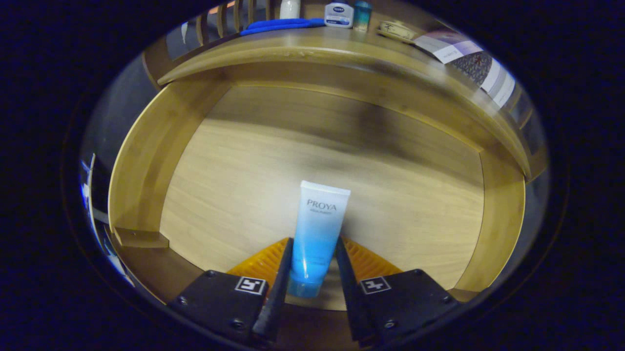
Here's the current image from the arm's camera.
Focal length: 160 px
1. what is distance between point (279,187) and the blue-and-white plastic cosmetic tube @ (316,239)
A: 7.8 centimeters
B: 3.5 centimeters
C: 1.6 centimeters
A
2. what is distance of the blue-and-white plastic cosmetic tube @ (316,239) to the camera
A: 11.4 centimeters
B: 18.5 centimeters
A
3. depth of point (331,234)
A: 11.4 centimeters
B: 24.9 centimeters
A
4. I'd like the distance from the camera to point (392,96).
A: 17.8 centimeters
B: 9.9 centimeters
A
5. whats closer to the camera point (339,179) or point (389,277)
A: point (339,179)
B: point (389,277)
B
